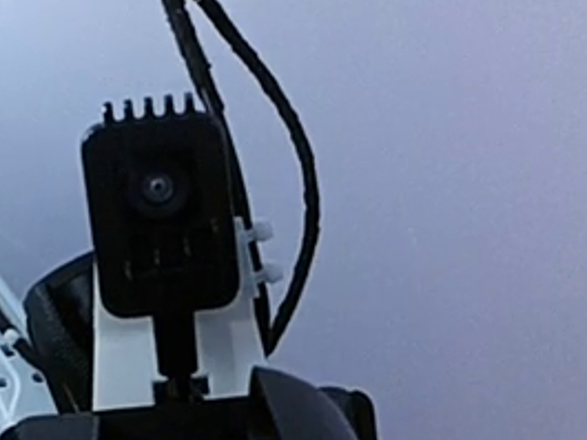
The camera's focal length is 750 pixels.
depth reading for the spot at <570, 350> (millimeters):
772
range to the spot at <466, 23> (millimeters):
738
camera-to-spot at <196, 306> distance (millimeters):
184
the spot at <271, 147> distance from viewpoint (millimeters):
707
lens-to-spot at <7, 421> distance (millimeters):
311
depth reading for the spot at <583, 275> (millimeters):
771
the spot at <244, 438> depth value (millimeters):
169
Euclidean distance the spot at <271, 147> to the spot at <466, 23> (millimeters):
240
